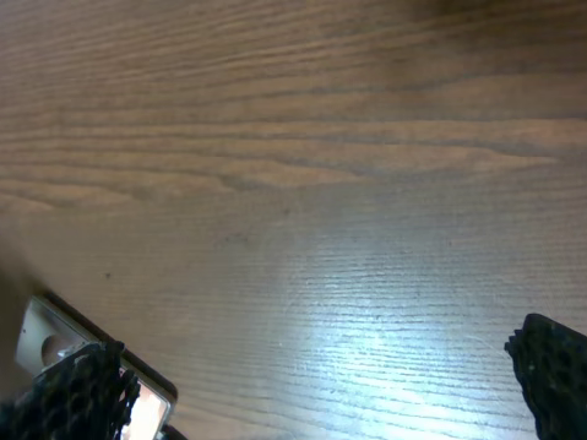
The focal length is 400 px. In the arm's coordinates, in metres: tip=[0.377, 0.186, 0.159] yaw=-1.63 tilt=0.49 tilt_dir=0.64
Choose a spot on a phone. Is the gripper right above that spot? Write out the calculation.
Phone: at (56, 330)
Where the gripper would land: (389, 260)
Error right in the picture ≈ -0.282 m
Error up in the picture ≈ -0.077 m
Picture right, in the arm's axes = (cos(yaw), sin(yaw)) = (cos(-1.63), sin(-1.63)) = (-0.059, -0.998)
Picture up, in the arm's axes = (-sin(yaw), cos(yaw)) = (0.998, -0.059)
Move = error right × picture right + error up × picture up = -0.282 × (-0.059, -0.998) + (-0.077) × (0.998, -0.059) = (-0.060, 0.286) m
Goal = tip + move = (0.377, 0.186) + (-0.060, 0.286) = (0.317, 0.472) m
Distance to move = √((-0.060)² + 0.286²) = 0.292 m
Lined up (within 0.02 m)? 0.292 ≥ 0.02, so no
